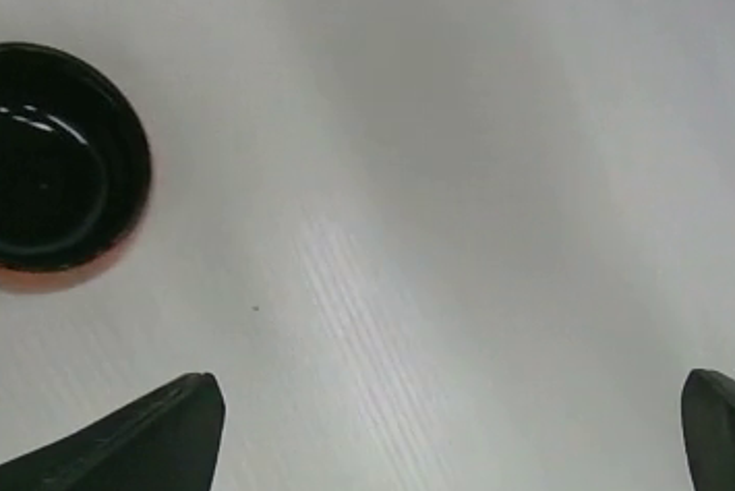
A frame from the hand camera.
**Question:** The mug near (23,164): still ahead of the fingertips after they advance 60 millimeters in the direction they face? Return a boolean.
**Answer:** true

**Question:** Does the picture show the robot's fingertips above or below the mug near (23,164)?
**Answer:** below

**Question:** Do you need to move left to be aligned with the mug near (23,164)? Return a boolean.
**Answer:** true

